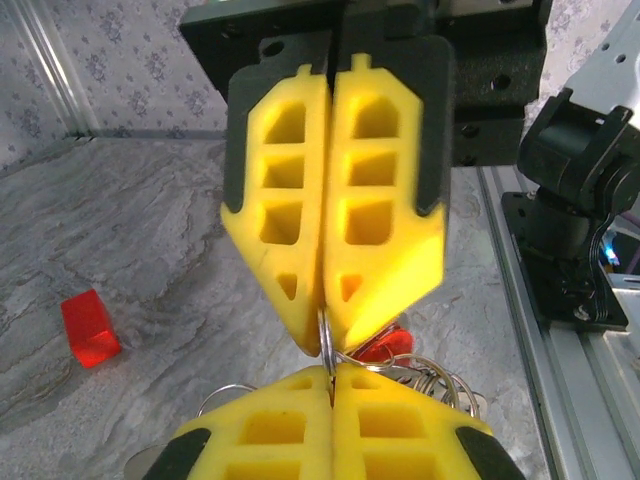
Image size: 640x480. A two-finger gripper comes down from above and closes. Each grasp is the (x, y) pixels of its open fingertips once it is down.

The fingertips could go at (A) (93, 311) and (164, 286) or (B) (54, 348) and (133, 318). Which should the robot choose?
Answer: B

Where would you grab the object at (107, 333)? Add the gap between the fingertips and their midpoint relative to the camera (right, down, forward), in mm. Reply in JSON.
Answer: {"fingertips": [[62, 348], [125, 318]], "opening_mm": 53, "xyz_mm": [-202, 81, 342]}

